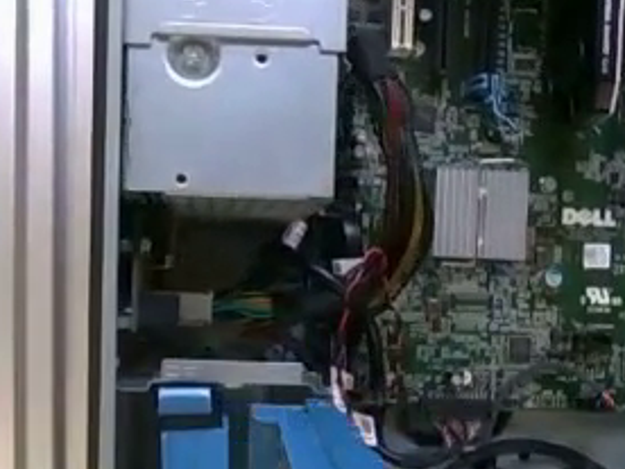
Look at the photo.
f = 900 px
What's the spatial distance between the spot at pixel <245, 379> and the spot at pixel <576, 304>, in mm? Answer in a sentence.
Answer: A string stretched from the spot at pixel <245, 379> to the spot at pixel <576, 304> would measure 219 mm.
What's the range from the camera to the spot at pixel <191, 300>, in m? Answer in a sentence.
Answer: From where the picture was taken, the spot at pixel <191, 300> is about 0.335 m away.
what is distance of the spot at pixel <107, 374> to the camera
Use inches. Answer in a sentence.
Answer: The spot at pixel <107, 374> lies at roughly 10.5 in from the camera.
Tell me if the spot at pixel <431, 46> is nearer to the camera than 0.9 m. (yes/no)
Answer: Yes.
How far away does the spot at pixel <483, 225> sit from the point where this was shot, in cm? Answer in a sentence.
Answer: From the viewpoint of this photo, the spot at pixel <483, 225> is 43.4 cm away.
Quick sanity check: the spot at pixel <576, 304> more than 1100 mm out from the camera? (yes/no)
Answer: No.
